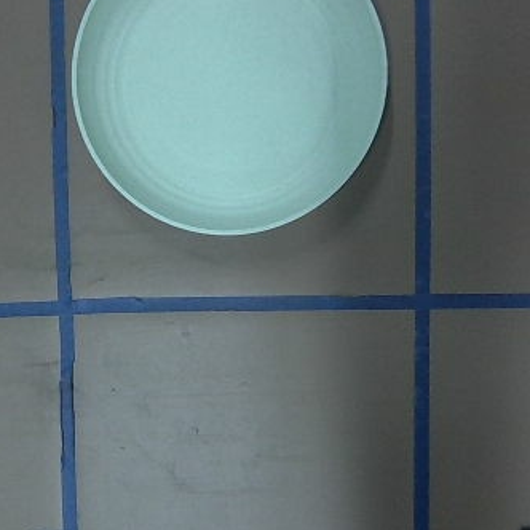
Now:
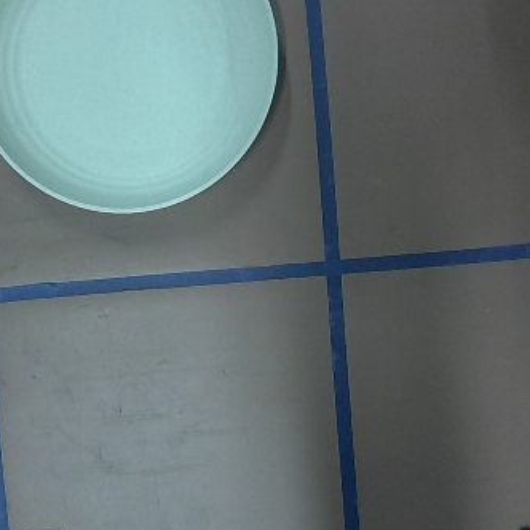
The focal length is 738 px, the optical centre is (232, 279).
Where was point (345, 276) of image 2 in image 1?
[433, 312]
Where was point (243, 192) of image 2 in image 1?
[337, 219]
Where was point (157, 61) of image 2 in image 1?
[259, 82]
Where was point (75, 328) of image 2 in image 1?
[158, 344]
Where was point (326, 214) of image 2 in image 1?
[420, 248]
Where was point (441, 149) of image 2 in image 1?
out of view
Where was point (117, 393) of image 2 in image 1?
[195, 412]
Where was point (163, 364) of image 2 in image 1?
[243, 387]
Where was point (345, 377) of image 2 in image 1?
[426, 413]
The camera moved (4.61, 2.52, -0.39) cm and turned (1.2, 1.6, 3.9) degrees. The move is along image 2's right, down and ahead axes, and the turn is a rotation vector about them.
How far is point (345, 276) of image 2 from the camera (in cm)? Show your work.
In image 1: (433, 312)
Lens distortion: small
Corrected for the turn = (433, 312) rotated by (-1.2, -1.6, -3.9) degrees = (414, 314)
Parallax in x = 414 - 345 = 69 px
Pixels from centre = 414 - 232 = 182 px
Depth = (focal length × move right - pixels from centre × move ahead) / parallax = (738 × 4.61 - 182 × (-0.39)) / 69 = (3402.18 - (-70.98)) / 69 = 3473.16 / 69 = 50.3 cm
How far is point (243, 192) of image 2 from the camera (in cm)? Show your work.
In image 1: (337, 219)
Lens distortion: small
Corrected for the turn = (337, 219) rotated by (-1.2, -1.6, -3.9) degrees = (312, 228)
Parallax in x = 312 - 243 = 69 px
Pixels from centre = 312 - 232 = 80 px
Depth = (focal length × move right - pixels from centre × move ahead) / parallax = (738 × 4.61 - 80 × (-0.39)) / 69 = (3402.18 - (-31.2)) / 69 = 3433.38 / 69 = 49.8 cm
